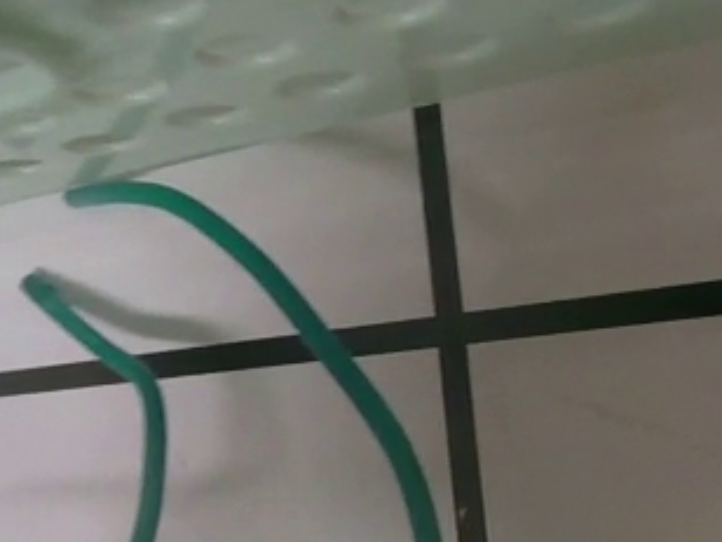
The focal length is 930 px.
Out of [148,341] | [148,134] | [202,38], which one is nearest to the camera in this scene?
[202,38]

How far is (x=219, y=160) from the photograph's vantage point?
0.134m

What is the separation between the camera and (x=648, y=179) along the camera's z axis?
0.356 ft

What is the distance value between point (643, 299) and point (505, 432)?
0.023 m

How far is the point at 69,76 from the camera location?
85 mm

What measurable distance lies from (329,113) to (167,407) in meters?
0.050

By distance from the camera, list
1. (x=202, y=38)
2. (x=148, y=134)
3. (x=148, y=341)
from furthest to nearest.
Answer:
(x=148, y=341) → (x=148, y=134) → (x=202, y=38)

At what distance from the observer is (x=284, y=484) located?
12.6 cm

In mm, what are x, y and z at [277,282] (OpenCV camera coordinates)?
(-11, 2, 128)

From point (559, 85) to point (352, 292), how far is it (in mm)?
37

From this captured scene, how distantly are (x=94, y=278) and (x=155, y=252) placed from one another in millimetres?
12

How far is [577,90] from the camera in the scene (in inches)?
4.44

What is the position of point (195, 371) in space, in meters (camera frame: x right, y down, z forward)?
(-0.024, 0.015, 0.134)

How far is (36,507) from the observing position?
0.145 metres

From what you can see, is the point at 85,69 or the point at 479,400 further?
the point at 479,400

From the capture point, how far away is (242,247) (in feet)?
0.429

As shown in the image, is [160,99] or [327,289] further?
[327,289]

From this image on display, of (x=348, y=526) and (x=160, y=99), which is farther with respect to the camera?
(x=348, y=526)

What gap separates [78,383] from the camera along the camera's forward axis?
14.2 cm

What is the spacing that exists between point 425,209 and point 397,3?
43 millimetres

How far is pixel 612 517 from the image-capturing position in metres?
0.107

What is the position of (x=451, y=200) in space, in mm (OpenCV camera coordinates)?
(11, -9, 119)

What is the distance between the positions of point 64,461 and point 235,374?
0.034m
